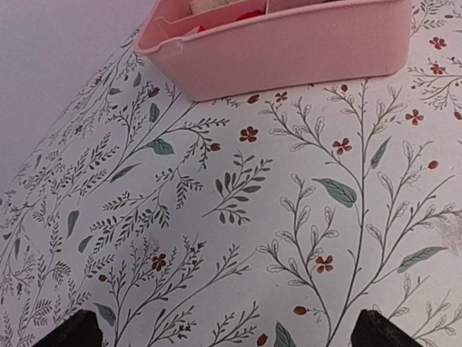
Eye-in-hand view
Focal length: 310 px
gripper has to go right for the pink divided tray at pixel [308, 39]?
Yes
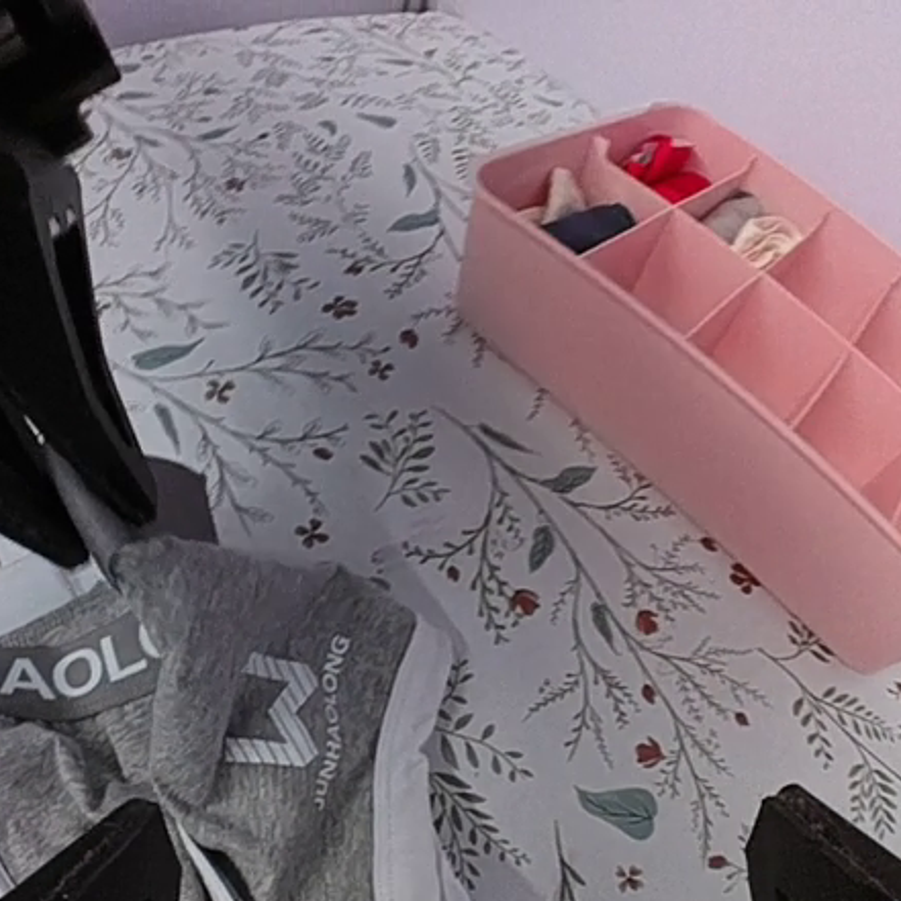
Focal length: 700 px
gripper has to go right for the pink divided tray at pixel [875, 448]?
Yes
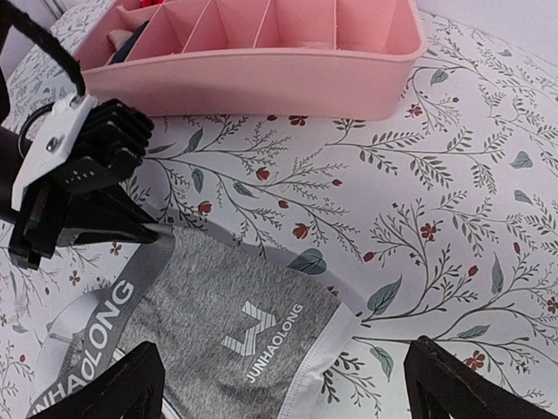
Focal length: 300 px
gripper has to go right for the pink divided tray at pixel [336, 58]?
Yes
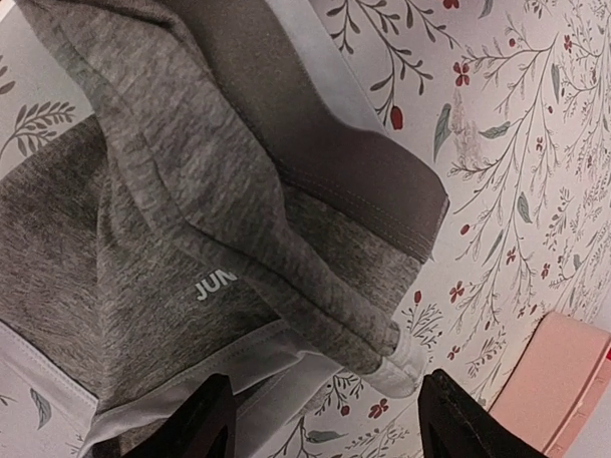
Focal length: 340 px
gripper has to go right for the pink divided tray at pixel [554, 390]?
Yes
